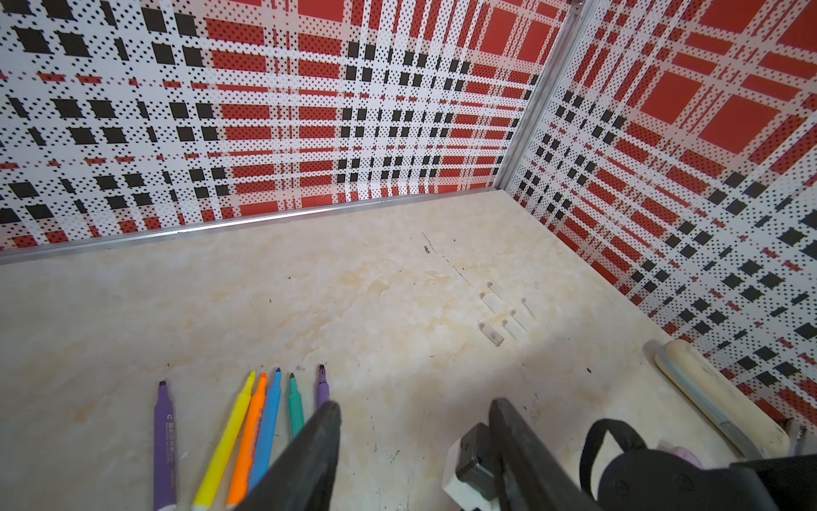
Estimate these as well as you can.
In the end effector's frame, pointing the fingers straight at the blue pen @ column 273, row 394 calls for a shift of 16 centimeters left and 20 centimeters down.
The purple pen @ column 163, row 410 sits 34 centimeters from the gripper's fingertips.
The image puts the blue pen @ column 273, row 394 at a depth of 33 centimeters.
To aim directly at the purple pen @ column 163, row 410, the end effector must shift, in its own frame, down.
